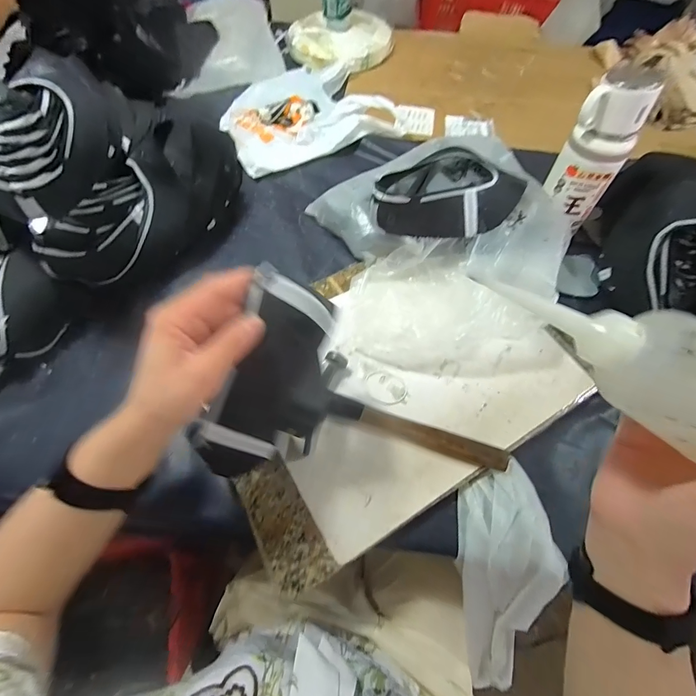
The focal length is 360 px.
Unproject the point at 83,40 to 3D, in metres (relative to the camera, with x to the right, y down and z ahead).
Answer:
(-0.506, -0.587, 0.685)

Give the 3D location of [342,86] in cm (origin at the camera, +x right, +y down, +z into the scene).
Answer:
(-1.2, -58.2, 80.2)

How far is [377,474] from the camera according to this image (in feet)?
1.330

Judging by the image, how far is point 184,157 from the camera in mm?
483

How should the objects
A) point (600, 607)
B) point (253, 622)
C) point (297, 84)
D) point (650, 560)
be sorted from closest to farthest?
point (650, 560) < point (600, 607) < point (253, 622) < point (297, 84)

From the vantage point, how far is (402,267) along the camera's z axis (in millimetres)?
522

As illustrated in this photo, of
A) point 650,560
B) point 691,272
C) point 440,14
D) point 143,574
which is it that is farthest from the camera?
point 440,14

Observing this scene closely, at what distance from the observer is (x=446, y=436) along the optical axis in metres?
0.414

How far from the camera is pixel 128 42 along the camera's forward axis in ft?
2.424

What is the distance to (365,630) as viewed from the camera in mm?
438

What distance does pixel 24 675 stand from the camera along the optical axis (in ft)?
0.763

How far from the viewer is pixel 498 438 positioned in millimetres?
428

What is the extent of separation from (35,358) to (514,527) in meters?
0.608

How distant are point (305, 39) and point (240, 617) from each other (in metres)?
1.082

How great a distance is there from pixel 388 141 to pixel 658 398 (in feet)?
2.220

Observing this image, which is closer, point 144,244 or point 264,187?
point 144,244

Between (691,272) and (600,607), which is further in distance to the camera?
(691,272)

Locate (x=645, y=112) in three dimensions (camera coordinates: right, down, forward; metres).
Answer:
(0.357, -0.282, 0.434)

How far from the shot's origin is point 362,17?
866mm

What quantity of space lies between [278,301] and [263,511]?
244mm

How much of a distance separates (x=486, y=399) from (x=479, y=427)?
4.0cm

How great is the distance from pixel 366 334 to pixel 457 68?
0.753 m
